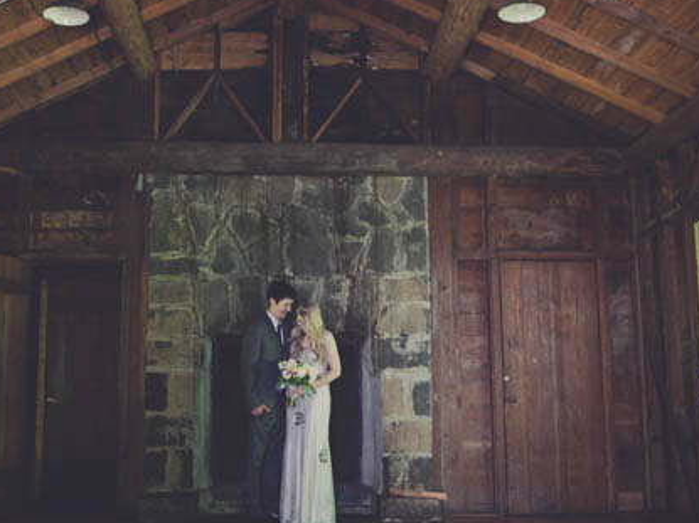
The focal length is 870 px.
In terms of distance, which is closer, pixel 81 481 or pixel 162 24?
pixel 162 24

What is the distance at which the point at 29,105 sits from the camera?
26.7 ft

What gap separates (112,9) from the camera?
6989 mm

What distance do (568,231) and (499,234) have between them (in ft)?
2.26

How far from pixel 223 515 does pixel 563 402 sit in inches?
132

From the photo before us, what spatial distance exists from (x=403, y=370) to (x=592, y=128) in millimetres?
3072

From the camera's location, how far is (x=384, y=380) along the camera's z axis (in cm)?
797

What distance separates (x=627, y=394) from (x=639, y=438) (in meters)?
0.42

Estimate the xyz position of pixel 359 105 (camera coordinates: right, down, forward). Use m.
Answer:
(0.10, -1.56, 8.65)

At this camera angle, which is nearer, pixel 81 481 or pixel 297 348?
pixel 297 348

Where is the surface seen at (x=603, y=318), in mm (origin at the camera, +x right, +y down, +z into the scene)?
(2443, 551, 8530)

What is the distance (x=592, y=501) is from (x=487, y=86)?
4130 mm

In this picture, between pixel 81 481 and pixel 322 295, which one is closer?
pixel 322 295

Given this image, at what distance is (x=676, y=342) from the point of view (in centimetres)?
806

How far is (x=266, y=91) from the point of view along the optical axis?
8568 mm

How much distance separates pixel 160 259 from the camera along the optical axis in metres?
8.09

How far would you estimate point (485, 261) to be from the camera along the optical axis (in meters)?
8.53

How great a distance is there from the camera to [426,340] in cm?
807

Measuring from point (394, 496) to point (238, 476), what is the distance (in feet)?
4.96

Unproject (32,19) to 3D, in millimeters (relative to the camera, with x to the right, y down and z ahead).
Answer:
(-2579, -1978, 6932)

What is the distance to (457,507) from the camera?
8155 millimetres
